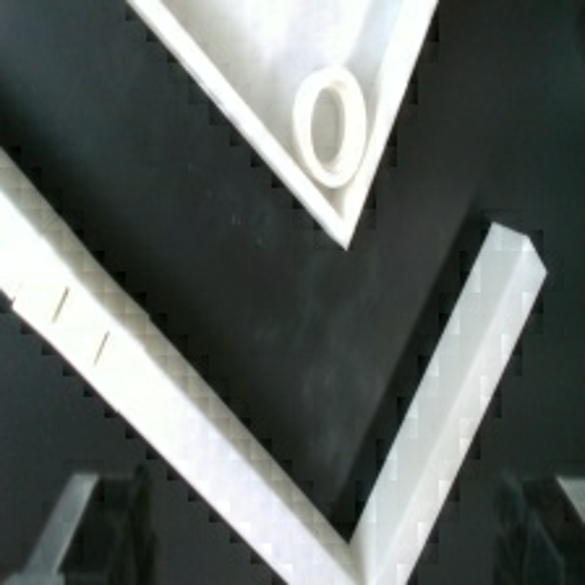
Relative to the camera, the square panel at <249, 66> sits at a depth of 20.9 cm.
Relative to the camera, the spot at pixel <16, 152> sits at a depth of 19.2 cm.
Relative to the camera, the socket at <332, 118> sits at a depth of 21.9 cm.
Relative to the camera, the spot at pixel <92, 194> sits at a depth of 20.2 cm.
Relative to the camera, the spot at pixel <492, 429> sits at a depth of 28.5 cm.
Relative to the camera, the spot at pixel <63, 453> sits at a depth of 21.5 cm.
Of the two, the spot at pixel <32, 103> and the spot at pixel <215, 513>, the one nearest the camera is the spot at pixel <32, 103>.
